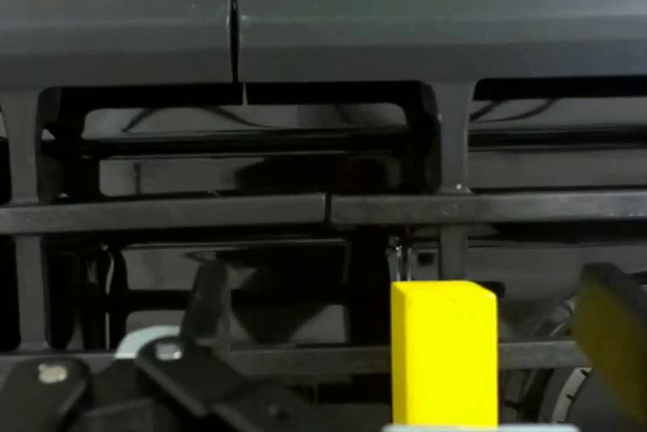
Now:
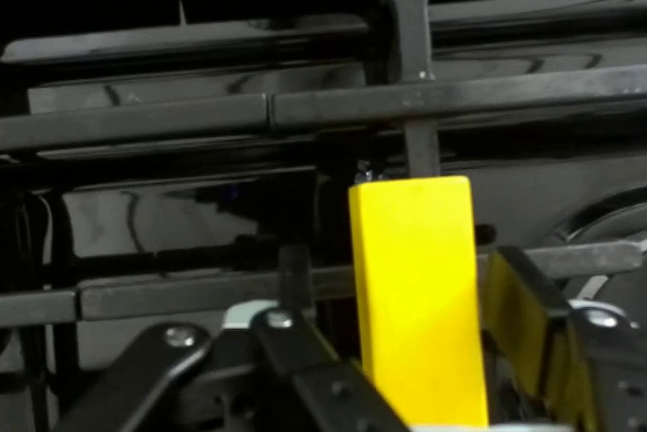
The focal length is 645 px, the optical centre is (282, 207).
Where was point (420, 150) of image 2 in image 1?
[453, 250]
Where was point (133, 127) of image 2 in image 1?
[210, 218]
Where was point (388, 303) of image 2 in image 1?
[421, 392]
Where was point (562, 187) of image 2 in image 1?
[569, 271]
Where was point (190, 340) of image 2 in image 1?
on the gripper
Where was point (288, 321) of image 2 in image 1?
on the gripper
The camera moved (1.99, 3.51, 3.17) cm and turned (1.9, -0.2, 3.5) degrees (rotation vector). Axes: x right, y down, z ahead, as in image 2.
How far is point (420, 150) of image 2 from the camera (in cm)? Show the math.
Same point in image 1: (453, 250)
Lens distortion: small
Without the rotation = (453, 250) rotated by (-1.9, 0.2, -3.5) degrees = (459, 261)
Disparity in y = 261 − 150 = 111 px
Pixels from centre = 261 − 207 = 54 px
Depth = (focal length × move down − pixels from centre × move ahead) / disparity = (645 × 3.51 − 54 × 3.17) / 111 = (2263.95 − 171.18) / 111 = 2092.77 / 111 = 18.9 cm
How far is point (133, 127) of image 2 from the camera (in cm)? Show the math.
Same point in image 1: (210, 218)
Lens distortion: small
Without the rotation = (210, 218) rotated by (-1.9, 0.2, -3.5) degrees = (214, 244)
Disparity in y = 244 − 127 = 117 px
Pixels from centre = 244 − 207 = 37 px
Depth = (focal length × move down − pixels from centre × move ahead) / disparity = (645 × 3.51 − 37 × 3.17) / 117 = (2263.95 − 117.29) / 117 = 2146.66 / 117 = 18.3 cm
